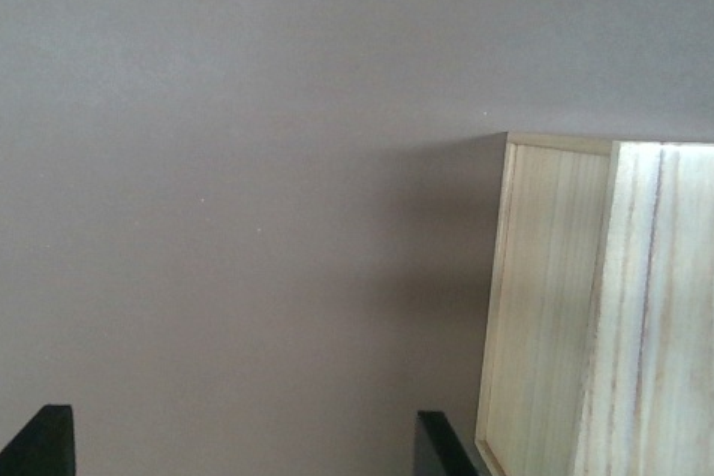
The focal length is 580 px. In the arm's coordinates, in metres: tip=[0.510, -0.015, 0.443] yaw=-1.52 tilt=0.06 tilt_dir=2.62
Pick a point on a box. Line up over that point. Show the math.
Box: pixel (681, 339)
Going straight down, the gripper lands at: (286, 224)
Gap right in the image ~ 0.280 m
Gap up in the image ~ -0.056 m
Image right, in the arm's axes = (cos(yaw), sin(yaw)) = (cos(-1.52), sin(-1.52)) = (0.051, -0.999)
Image up, in the arm's axes = (-sin(yaw), cos(yaw)) = (0.999, 0.051)
Move = gap right * image right + gap up * image up = 0.280 * (0.051, -0.999) + (-0.056) * (0.999, 0.051) = (-0.042, -0.283) m
New position = tip + move = (0.510, -0.015) + (-0.042, -0.283) = (0.468, -0.298) m
Length of the move = sqrt((-0.042)**2 + (-0.283)**2) = 0.286 m
Lined up before the move (within 0.02 m)? 0.286 >= 0.02, so no
